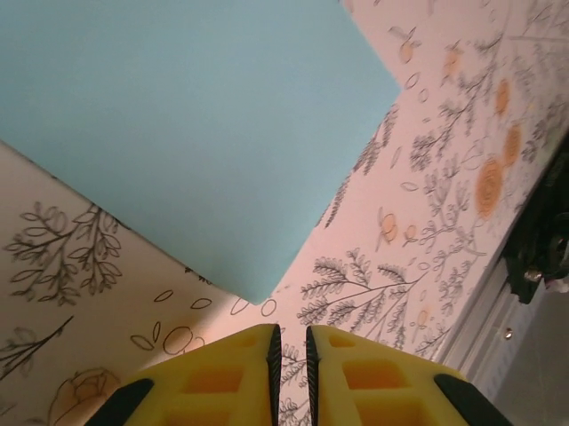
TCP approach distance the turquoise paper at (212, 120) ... 0.03 meters
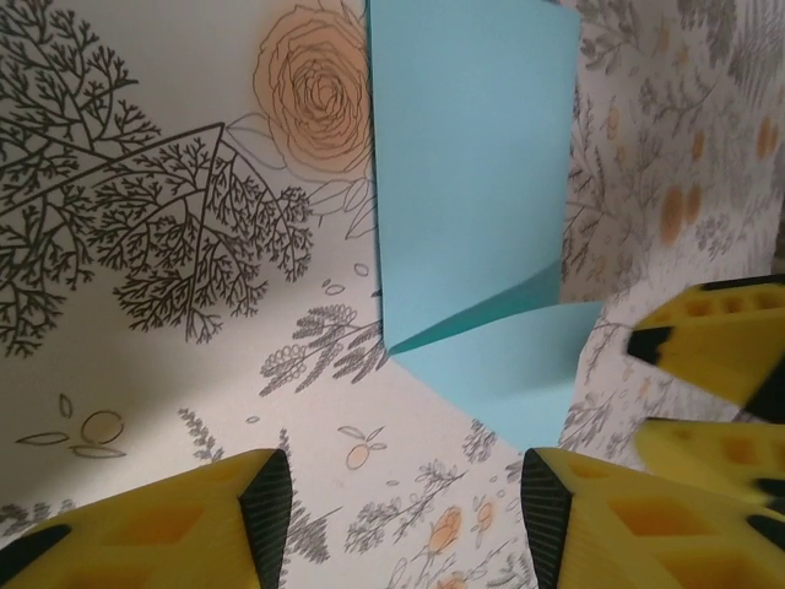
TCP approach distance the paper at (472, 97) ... 0.10 meters
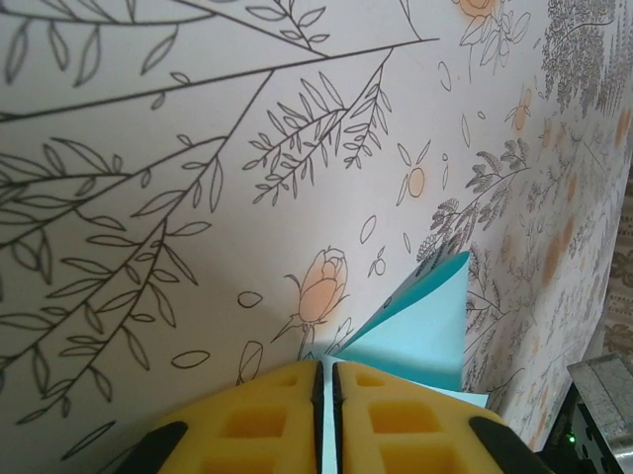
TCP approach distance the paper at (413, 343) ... 0.03 meters
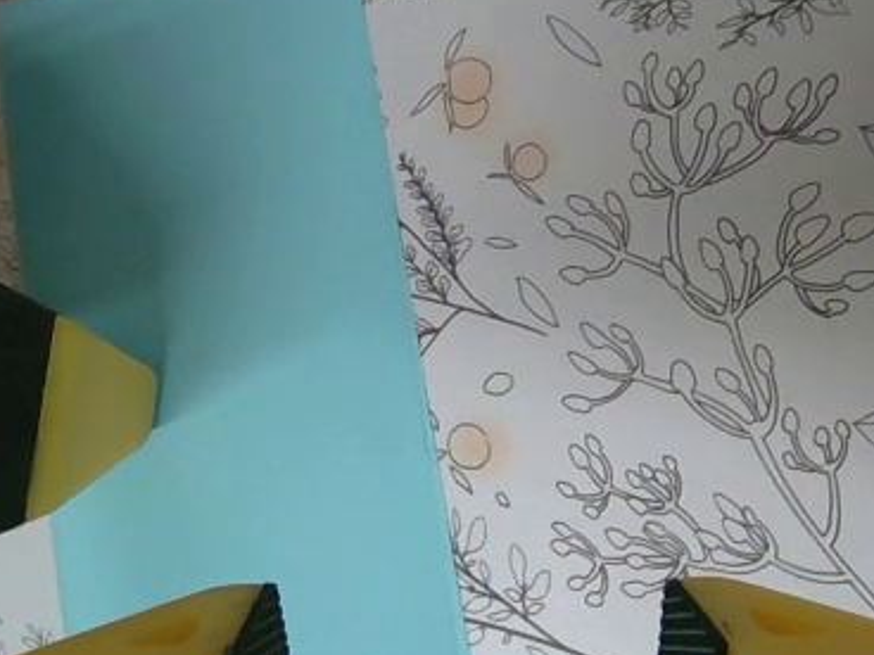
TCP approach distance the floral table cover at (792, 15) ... 0.08 meters
